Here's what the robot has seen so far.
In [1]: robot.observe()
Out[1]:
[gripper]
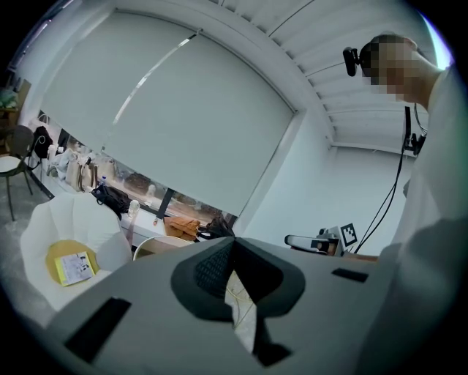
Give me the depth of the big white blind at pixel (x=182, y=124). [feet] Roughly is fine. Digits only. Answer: 3
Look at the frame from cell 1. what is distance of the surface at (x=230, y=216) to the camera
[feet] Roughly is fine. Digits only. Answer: 5
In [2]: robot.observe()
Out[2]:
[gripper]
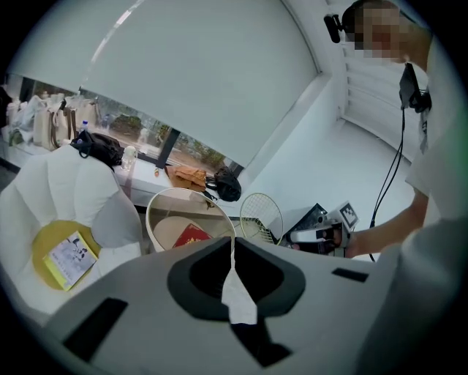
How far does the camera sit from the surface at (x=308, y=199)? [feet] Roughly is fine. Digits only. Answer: 6
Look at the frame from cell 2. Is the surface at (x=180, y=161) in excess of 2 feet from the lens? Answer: Yep
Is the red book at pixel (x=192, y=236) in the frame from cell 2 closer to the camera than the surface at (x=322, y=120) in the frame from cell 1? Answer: Yep
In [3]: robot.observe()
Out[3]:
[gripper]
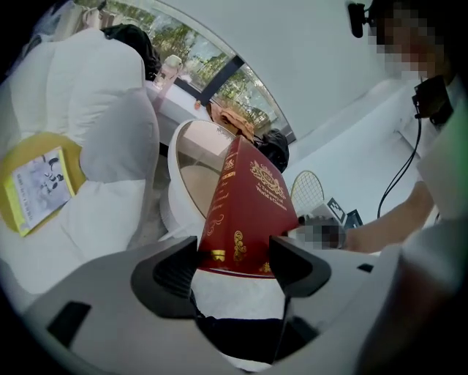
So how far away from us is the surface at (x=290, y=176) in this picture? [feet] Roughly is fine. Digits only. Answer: 4
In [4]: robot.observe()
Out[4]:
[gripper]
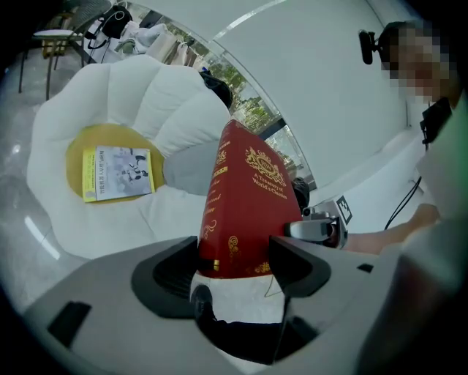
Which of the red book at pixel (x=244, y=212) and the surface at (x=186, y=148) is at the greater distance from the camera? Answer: surface at (x=186, y=148)
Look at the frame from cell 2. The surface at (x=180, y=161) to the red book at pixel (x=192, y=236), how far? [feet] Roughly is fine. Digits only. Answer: 3
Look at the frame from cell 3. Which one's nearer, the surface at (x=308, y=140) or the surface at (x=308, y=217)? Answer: surface at (x=308, y=217)
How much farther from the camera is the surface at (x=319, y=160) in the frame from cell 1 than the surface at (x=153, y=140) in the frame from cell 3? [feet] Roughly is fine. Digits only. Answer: 5
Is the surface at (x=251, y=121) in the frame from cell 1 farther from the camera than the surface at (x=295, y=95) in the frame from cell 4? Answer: Yep
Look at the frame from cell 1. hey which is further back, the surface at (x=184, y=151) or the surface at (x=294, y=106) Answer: surface at (x=294, y=106)
